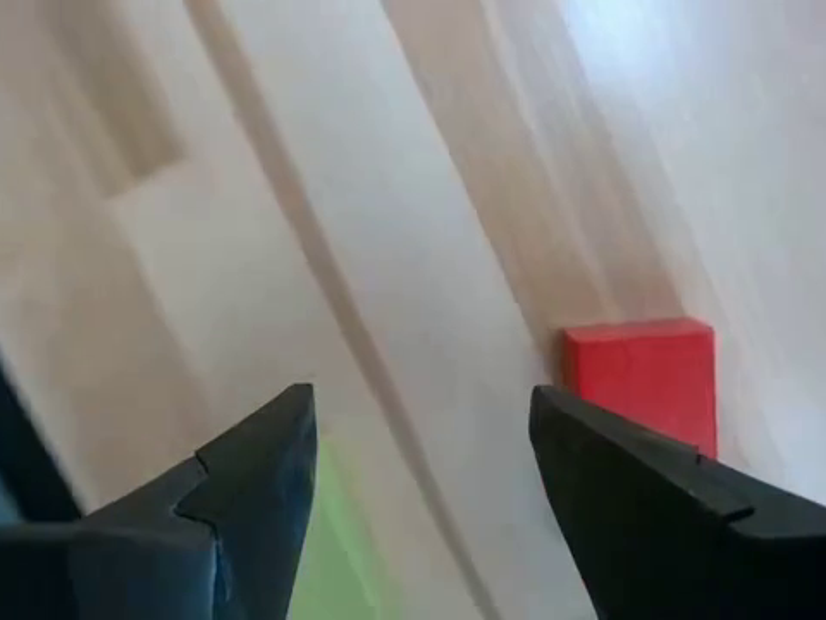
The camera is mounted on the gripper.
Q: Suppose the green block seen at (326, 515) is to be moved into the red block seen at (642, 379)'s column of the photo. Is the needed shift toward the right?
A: yes
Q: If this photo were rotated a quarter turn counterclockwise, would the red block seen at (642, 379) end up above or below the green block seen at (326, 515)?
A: above
